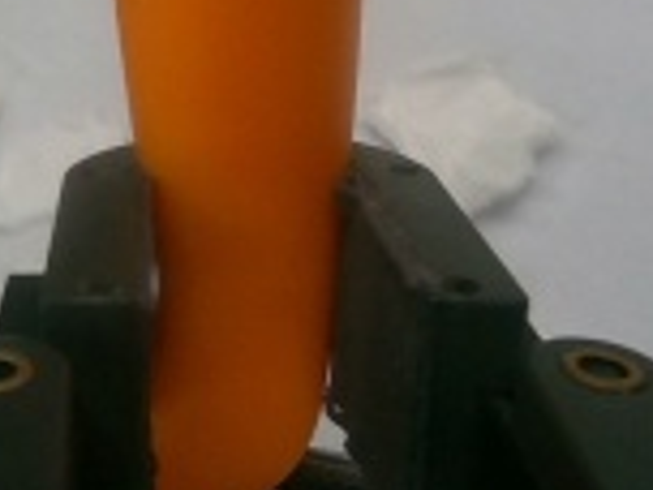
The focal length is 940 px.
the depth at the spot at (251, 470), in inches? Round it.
Roughly 4 in
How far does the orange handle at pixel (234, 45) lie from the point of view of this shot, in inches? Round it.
Roughly 3 in
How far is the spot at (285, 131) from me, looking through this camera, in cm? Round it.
Roughly 9 cm
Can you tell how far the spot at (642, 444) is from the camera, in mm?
Roughly 69 mm
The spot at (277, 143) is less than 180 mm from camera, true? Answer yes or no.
Yes
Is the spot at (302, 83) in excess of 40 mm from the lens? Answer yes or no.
Yes
